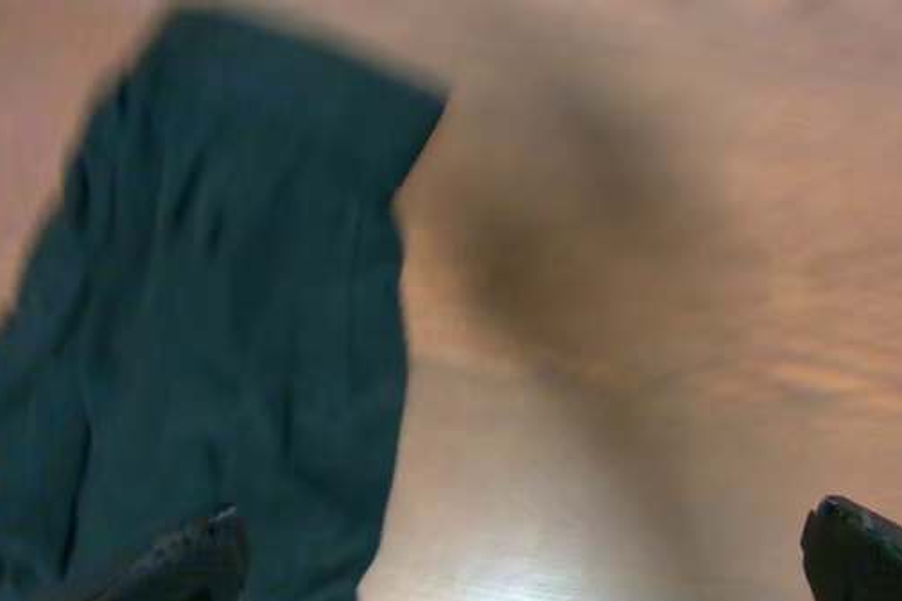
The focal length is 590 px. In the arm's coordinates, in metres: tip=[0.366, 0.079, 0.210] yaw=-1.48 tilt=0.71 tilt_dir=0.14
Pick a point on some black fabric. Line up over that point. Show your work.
Black fabric: at (178, 386)
Where the gripper would land: (541, 492)
Gap right in the picture ≈ -0.208 m
Gap up in the picture ≈ 0.056 m
Picture right, in the arm's axes = (cos(yaw), sin(yaw)) = (cos(-1.48), sin(-1.48)) = (0.091, -0.996)
Picture up, in the arm's axes = (-sin(yaw), cos(yaw)) = (0.996, 0.091)
Move = gap right × picture right + gap up × picture up = -0.208 × (0.091, -0.996) + 0.056 × (0.996, 0.091) = (0.037, 0.212) m
Goal = tip + move = (0.366, 0.079) + (0.037, 0.212) = (0.403, 0.291) m
Length of the move = √(0.037² + 0.212²) = 0.215 m
Lined up before the move (within 0.02 m)? 0.215 ≥ 0.02, so no
